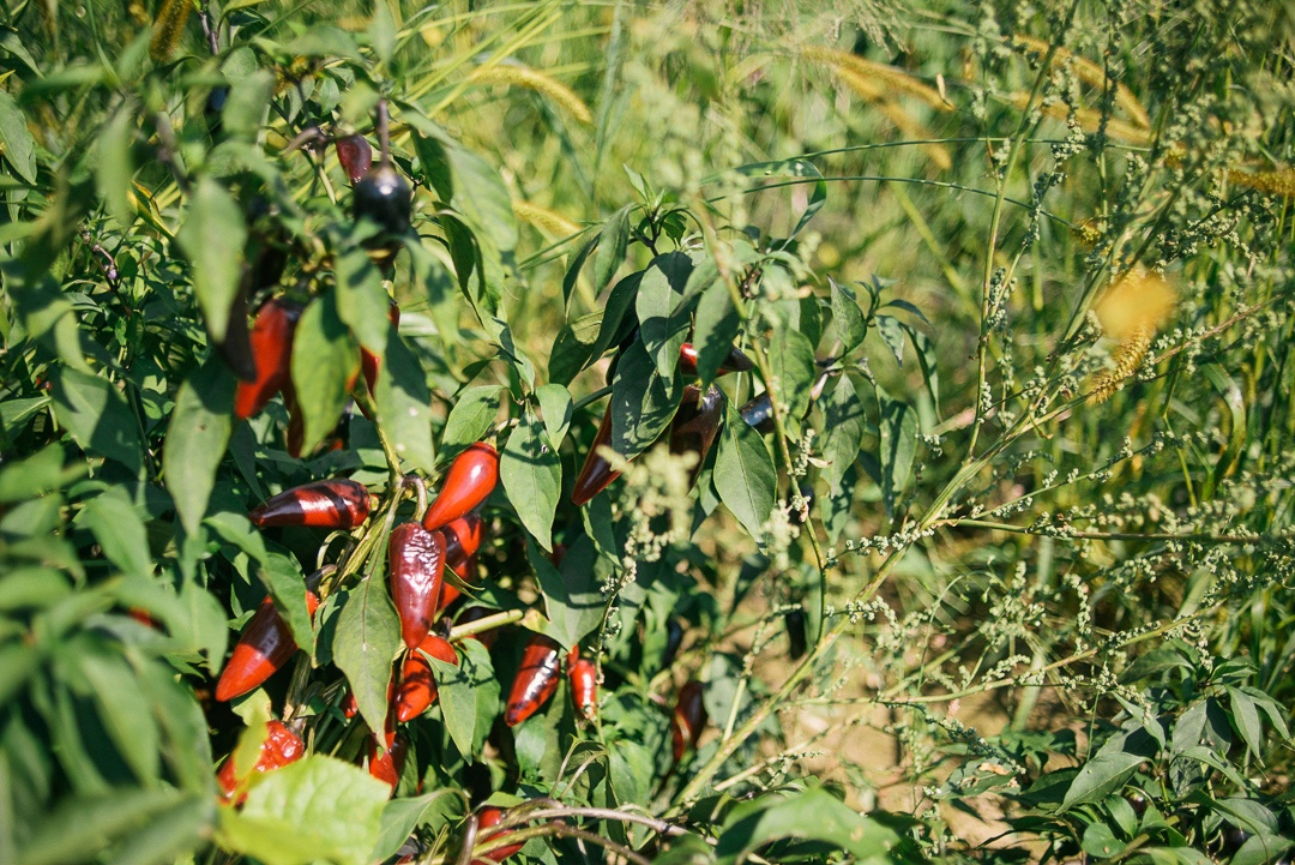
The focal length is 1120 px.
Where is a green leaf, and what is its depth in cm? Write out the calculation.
Position in the image: (197, 440)
Endpoints: (184, 529), (212, 359)
Size in the image = sqrt((212 - 184)^2 + (529 - 359)^2) = 172 px
Real size: about 7.5 cm
Distance from the camera = focal length * real size / size in the image = 1120 * 7.5 / 172 = 48.8 cm
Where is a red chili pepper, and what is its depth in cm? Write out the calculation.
Position in the image: (416, 577)
Endpoints: (415, 523), (415, 647)
Size in the image = 647 - 523 = 124 px
Real size: about 6.6 cm
Distance from the camera = focal length * real size / size in the image = 1120 * 6.6 / 124 = 59.6 cm
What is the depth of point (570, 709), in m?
0.759
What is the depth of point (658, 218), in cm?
67.0
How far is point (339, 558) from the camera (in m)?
0.664
